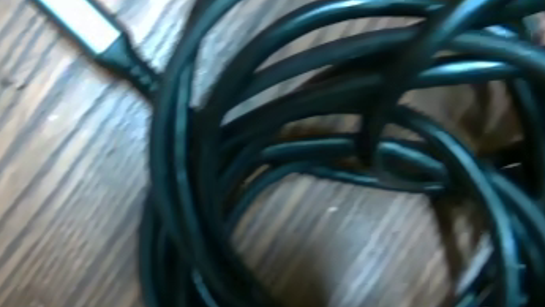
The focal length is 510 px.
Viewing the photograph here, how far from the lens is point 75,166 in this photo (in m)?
0.130

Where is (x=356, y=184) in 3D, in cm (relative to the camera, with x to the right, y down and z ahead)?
(2.1, 0.8, 13.5)

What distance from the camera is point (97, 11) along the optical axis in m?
0.118

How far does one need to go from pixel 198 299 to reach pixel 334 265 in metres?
0.037

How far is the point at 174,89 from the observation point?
0.102 metres

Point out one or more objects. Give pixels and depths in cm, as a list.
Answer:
- coil [386, 163]: 12.0 cm
- silvery plug [63, 0]: 11.8 cm

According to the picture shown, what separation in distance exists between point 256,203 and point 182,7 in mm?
55

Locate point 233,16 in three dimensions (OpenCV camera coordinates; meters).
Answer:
(-0.011, -0.036, 0.136)

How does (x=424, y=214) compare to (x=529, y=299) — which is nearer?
(x=529, y=299)

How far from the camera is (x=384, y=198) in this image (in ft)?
0.446

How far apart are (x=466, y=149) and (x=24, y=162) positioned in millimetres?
107

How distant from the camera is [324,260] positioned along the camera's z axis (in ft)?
0.437

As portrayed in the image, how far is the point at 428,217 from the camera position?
0.136 metres

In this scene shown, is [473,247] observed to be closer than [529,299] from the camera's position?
No

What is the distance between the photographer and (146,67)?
0.407ft

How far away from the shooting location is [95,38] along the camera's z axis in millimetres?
118

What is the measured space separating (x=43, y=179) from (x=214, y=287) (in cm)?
5.4
